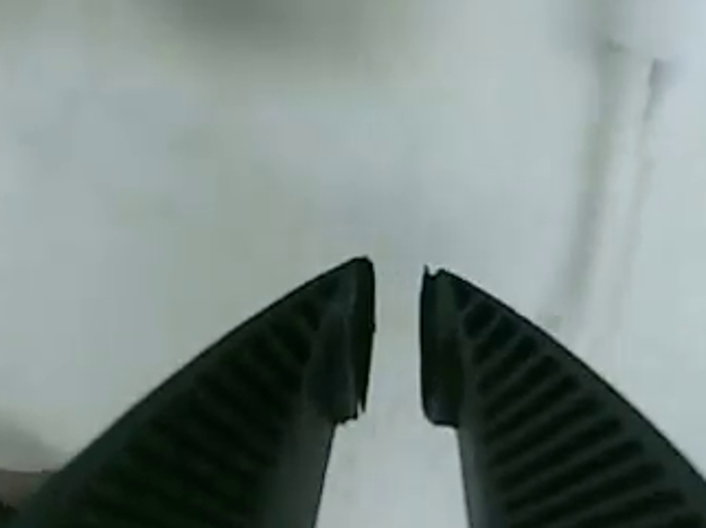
I need to know if the spot at x=119, y=51 is closer than 5 inches to the camera. Write 1 for yes and 0 for no.
0
Is the distance from the camera to the spot at x=66, y=351 greater than the distance to the spot at x=362, y=307? Write 1 for yes and 0 for no.
1
what is distance of the spot at x=481, y=3 to the camera
Use inches. Digits only.
5.4
what is distance of the spot at x=97, y=369 to the camera
Use inches. Digits only.
8.2
